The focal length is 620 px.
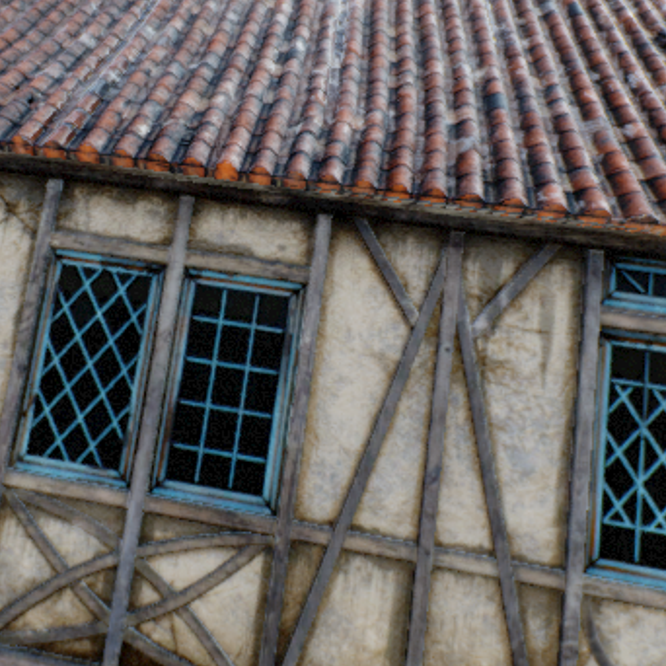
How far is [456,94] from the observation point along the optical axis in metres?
4.16

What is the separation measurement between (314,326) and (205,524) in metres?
1.31

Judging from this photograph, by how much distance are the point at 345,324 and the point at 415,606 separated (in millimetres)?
1560

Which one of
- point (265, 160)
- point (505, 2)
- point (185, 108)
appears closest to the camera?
point (265, 160)

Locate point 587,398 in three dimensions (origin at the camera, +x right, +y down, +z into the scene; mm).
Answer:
(1391, 319, 3863)

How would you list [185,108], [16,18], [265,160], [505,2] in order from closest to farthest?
[265,160] → [185,108] → [16,18] → [505,2]

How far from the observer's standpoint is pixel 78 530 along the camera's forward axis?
3756 millimetres

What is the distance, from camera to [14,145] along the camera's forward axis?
3255 millimetres

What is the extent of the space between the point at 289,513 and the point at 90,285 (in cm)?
178

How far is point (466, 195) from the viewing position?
3.42 m

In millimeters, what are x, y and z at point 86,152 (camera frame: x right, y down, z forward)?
(-1402, -1019, 3274)

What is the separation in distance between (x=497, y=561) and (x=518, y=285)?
1.52 meters

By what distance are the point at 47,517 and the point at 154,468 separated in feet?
2.29

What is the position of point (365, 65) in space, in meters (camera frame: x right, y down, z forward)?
(0.24, -1.96, 4.36)

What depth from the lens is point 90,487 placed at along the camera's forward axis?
12.2 ft

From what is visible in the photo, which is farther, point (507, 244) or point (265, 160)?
point (507, 244)

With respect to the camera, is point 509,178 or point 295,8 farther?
point 295,8

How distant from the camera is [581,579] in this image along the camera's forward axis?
12.7 ft

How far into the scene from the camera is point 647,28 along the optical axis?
5.12 m

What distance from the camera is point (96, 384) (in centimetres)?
374

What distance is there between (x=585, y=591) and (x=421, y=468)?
1031mm

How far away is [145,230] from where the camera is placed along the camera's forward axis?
3731 millimetres

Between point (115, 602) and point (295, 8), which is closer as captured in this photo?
point (115, 602)
